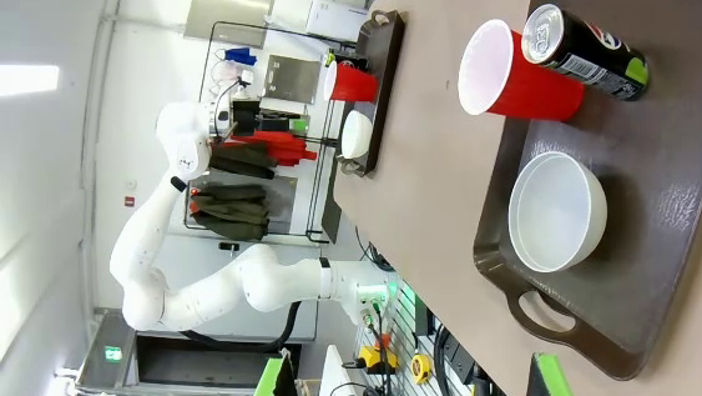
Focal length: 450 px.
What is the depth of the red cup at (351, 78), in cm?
107.2
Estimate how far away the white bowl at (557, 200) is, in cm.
43.1
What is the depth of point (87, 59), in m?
3.08
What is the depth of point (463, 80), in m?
0.47
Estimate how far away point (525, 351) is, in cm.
49.6
